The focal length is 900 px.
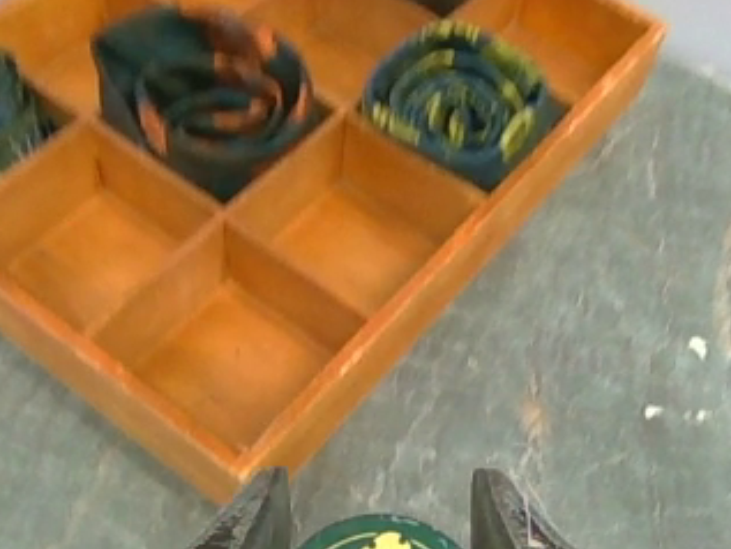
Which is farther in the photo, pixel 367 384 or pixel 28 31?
pixel 28 31

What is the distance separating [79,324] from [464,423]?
17.8 cm

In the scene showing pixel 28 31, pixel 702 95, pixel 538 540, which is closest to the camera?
pixel 538 540

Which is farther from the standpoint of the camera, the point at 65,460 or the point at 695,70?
the point at 695,70

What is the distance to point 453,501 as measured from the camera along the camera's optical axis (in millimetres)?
374

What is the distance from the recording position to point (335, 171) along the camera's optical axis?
0.458 meters

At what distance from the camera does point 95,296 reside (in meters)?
0.417

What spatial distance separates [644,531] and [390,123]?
21.4 cm

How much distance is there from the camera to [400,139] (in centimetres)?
42.3

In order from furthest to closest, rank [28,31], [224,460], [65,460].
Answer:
[28,31] → [65,460] → [224,460]

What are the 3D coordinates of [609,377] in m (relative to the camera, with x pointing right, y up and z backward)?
(0.115, -0.048, -0.417)

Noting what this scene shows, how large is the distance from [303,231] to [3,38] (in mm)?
176

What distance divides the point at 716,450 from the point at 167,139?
27.9 centimetres

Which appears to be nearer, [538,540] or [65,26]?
[538,540]

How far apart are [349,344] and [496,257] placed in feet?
0.407

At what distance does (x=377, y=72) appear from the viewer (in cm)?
43.4

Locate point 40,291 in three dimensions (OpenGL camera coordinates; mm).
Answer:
(-148, -8, -416)

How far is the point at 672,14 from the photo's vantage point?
595 millimetres

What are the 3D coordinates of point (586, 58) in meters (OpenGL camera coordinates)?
(0.127, 0.122, -0.525)

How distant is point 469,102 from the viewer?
0.463m

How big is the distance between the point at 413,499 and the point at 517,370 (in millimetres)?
83

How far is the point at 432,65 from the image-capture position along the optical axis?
45.9cm

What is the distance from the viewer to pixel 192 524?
0.360m
